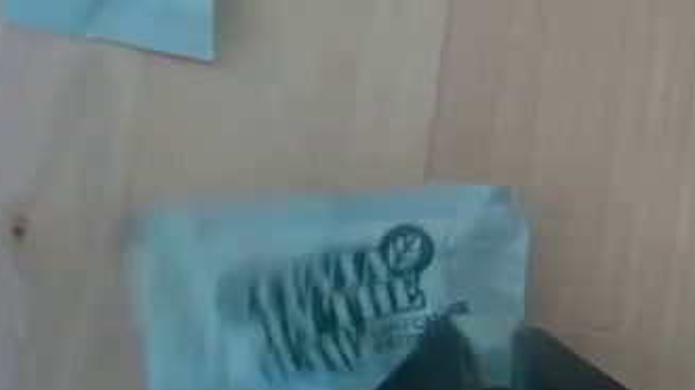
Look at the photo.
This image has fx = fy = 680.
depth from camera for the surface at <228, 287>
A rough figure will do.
4 in

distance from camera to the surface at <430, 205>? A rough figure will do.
3 in

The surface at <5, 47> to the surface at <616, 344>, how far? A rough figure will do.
4 in

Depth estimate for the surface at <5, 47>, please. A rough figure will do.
4 in

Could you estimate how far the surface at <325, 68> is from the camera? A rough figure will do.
4 in

